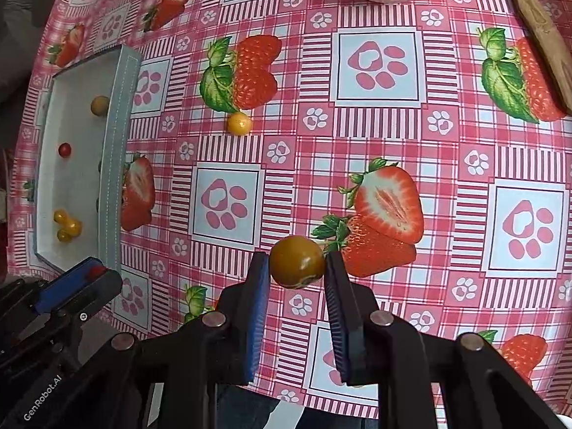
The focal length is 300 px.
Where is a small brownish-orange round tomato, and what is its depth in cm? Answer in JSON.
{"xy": [296, 257], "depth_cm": 11.0}
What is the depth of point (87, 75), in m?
0.355
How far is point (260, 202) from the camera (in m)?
0.251
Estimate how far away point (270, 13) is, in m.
0.261
